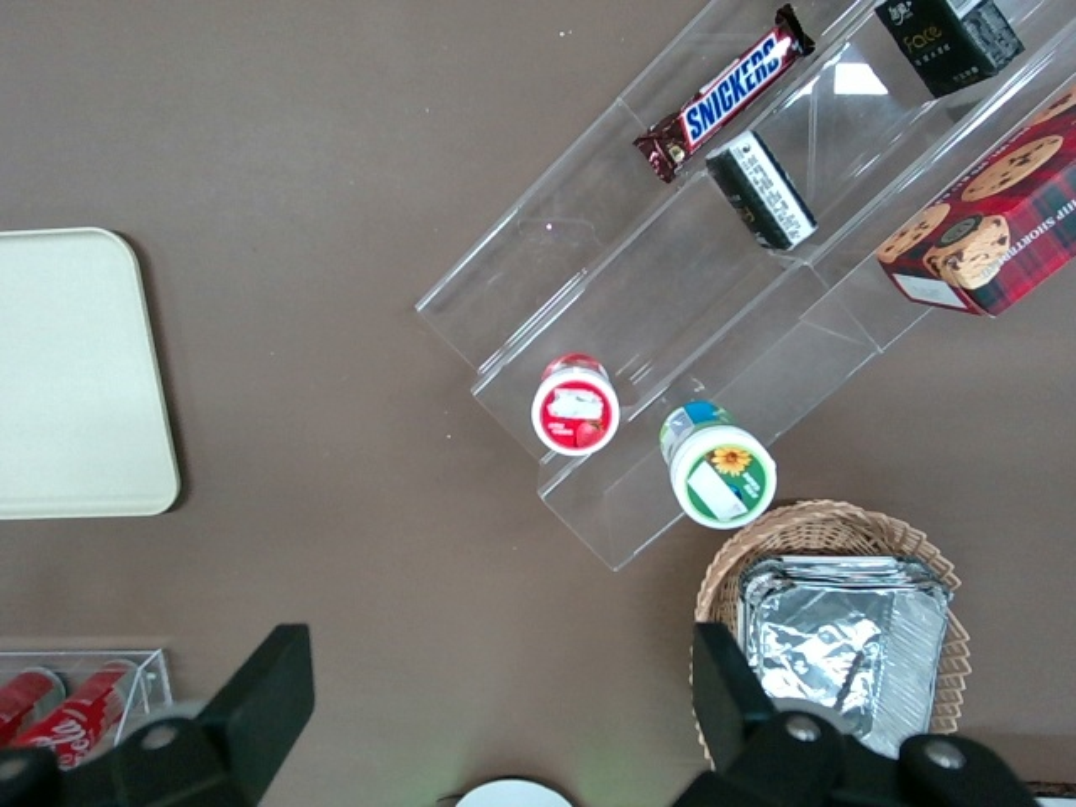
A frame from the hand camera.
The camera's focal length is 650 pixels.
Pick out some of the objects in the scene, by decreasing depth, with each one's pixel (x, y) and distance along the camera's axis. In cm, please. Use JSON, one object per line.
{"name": "clear plastic bin", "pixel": [152, 691], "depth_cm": 65.9}
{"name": "white tray", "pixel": [84, 431], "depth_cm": 60.7}
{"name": "wicker basket", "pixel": [806, 527], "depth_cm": 58.1}
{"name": "red soda can", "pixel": [81, 720], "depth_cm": 58.1}
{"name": "silver foil package", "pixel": [859, 639], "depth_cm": 56.2}
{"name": "clear acrylic display rack", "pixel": [602, 258], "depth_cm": 54.9}
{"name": "clear plastic bin", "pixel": [601, 190], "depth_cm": 53.7}
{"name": "chocolate bar", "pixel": [666, 145], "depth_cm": 48.7}
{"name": "small red white cup", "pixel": [575, 411], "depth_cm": 40.6}
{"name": "chocolate bar", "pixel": [745, 170], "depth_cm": 39.3}
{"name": "chocolate bar", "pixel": [952, 44], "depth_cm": 37.8}
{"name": "white tub with sunflower", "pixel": [722, 476], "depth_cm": 34.5}
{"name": "red cookie box", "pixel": [1007, 224], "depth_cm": 30.9}

